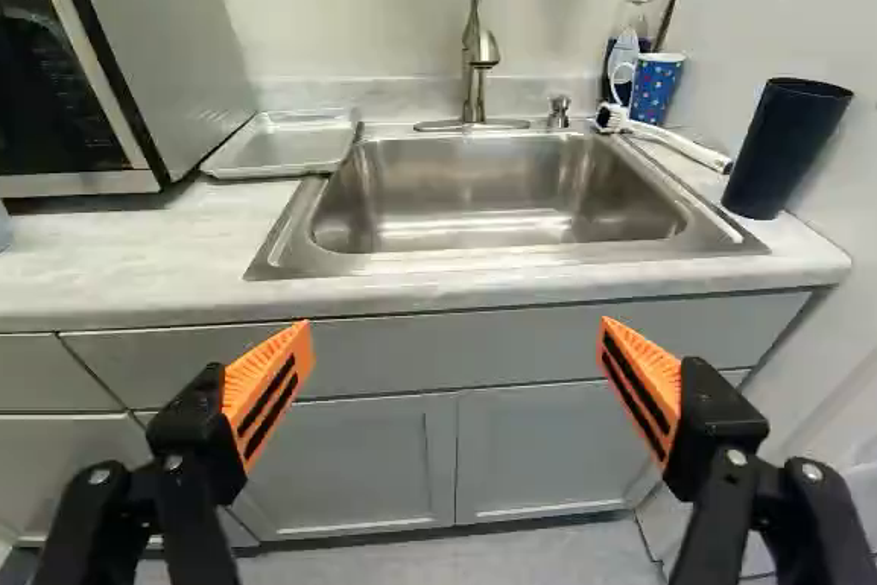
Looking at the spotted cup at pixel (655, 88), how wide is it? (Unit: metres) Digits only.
0.081
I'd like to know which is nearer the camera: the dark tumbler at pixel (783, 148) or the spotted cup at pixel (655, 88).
dark tumbler
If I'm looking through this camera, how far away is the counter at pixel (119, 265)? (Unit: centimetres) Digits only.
42.5
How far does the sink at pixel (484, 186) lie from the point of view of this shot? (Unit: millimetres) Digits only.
816
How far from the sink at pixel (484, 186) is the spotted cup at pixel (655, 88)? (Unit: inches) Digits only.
15.3
